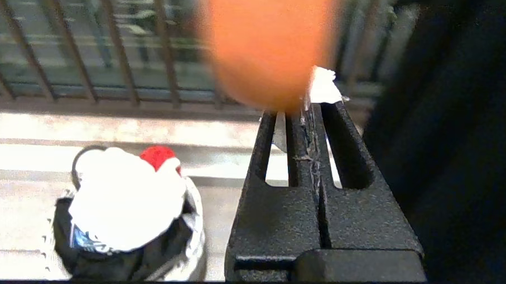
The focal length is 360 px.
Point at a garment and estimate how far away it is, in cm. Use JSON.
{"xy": [123, 266], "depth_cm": 79.9}
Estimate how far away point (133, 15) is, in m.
0.920
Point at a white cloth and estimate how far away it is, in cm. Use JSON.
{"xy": [128, 202], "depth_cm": 78.6}
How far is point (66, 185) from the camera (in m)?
1.272
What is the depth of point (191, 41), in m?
0.989
